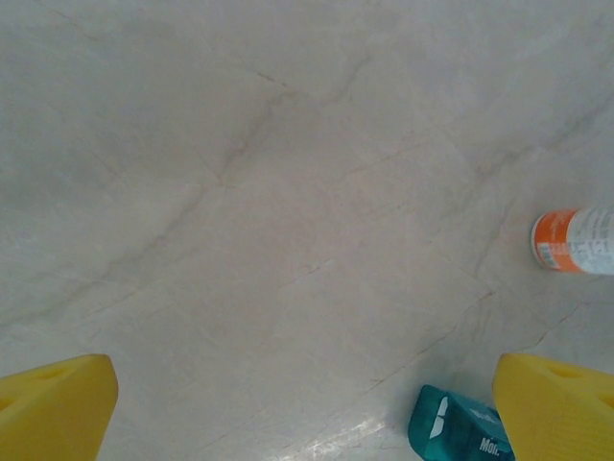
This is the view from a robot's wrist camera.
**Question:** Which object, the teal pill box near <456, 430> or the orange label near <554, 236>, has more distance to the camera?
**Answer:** the orange label

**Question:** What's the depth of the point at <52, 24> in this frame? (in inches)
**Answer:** 7.5in

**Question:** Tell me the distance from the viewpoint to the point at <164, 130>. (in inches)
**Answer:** 7.9in

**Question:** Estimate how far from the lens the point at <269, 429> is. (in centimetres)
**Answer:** 20.7cm

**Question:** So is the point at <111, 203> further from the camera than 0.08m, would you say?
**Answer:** yes

